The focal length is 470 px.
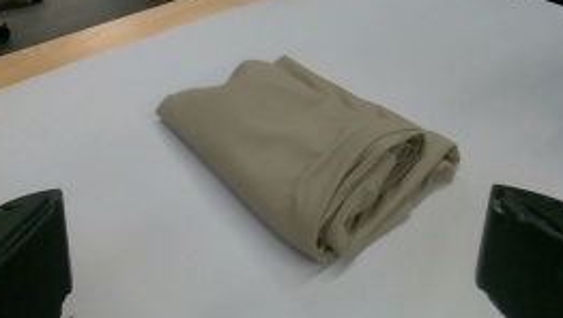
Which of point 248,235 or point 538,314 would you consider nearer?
point 538,314

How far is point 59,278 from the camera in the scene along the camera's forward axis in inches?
3.19

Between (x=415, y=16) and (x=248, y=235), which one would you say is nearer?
(x=248, y=235)

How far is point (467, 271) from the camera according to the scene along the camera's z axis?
281 millimetres

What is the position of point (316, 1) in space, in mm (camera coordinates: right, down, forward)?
(38, -178, 543)

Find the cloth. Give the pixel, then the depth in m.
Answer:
(312, 153), 0.287 m

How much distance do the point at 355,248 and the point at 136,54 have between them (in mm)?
282

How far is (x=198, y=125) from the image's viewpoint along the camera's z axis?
1.060 feet

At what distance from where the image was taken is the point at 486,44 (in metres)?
0.489

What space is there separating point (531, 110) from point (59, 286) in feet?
1.351

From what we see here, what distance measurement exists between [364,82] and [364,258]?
0.192 metres

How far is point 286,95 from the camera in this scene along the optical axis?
34.4cm

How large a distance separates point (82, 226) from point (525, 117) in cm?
34.9

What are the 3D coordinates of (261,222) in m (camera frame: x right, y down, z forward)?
(-0.014, 0.040, 0.294)

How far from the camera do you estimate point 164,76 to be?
40.9cm

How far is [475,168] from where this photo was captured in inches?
13.74

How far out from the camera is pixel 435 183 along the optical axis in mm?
334
